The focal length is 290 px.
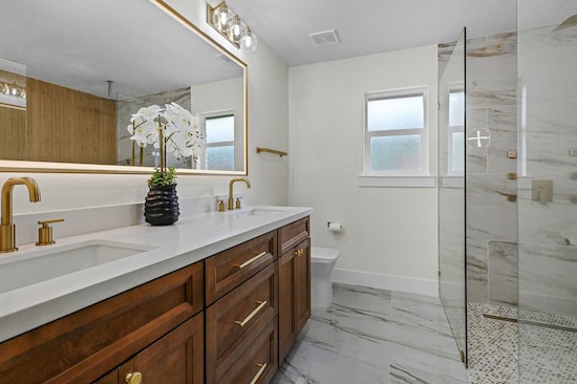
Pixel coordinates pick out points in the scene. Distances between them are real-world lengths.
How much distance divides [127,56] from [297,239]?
51.0 inches

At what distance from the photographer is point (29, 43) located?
96 centimetres

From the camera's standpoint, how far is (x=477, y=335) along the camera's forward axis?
6.78ft

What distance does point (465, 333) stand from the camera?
175 centimetres

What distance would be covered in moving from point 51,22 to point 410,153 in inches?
108

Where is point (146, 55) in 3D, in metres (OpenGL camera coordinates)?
(-0.70, 0.68, -1.41)

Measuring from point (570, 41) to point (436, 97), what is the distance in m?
0.89

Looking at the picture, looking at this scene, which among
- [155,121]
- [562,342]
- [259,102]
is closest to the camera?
[155,121]

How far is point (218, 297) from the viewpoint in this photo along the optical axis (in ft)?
3.22

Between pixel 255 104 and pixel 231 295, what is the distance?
5.91 feet

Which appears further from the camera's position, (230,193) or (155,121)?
(230,193)

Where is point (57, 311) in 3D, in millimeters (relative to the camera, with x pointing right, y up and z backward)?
(-407, -209, -497)

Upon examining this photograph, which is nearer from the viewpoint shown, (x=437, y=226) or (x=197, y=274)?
(x=197, y=274)

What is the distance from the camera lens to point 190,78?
1679 mm

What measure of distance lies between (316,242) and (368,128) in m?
1.30

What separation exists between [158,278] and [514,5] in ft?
9.46

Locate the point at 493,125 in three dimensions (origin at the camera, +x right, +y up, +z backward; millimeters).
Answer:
(1740, 567, -2533)

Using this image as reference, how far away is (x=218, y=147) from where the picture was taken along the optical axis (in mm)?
1963

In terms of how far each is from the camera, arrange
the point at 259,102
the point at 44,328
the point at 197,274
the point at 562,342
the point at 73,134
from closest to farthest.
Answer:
the point at 44,328, the point at 197,274, the point at 73,134, the point at 562,342, the point at 259,102

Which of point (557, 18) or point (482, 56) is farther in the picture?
point (482, 56)

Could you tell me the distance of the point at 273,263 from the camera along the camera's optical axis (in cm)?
145

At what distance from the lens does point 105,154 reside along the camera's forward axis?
4.04 ft

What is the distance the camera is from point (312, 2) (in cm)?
204
